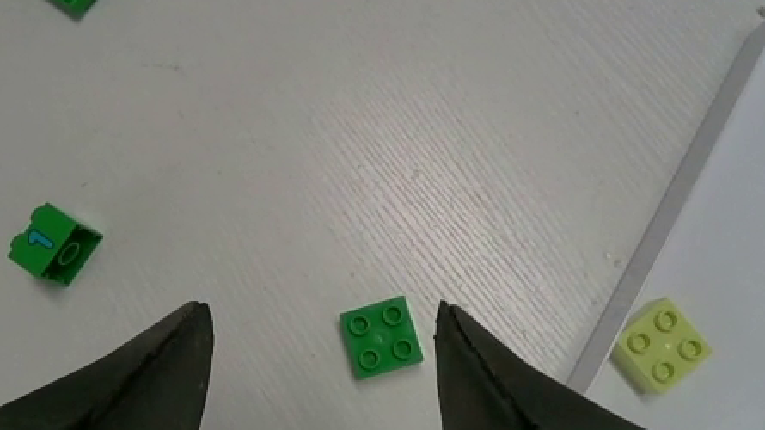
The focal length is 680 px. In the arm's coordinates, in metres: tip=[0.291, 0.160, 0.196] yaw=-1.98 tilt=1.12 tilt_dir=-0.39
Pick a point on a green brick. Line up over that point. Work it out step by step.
Green brick: at (382, 336)
Where the gripper would land: (349, 364)
Gap right in the image ~ 0.015 m
Gap up in the image ~ 0.013 m
Image right, in the arm's axes = (cos(yaw), sin(yaw)) = (cos(-1.98), sin(-1.98)) = (-0.398, -0.917)
Image up, in the arm's axes = (-sin(yaw), cos(yaw)) = (0.917, -0.398)
Move = gap right * image right + gap up * image up = 0.015 * (-0.398, -0.917) + 0.013 * (0.917, -0.398) = (0.006, -0.019) m
New position = tip + move = (0.291, 0.160) + (0.006, -0.019) = (0.297, 0.141) m
Length of the move = sqrt(0.006**2 + (-0.019)**2) = 0.01992 m
Lined up before the move (within 0.02 m)? 0.01992 < 0.02, so yes
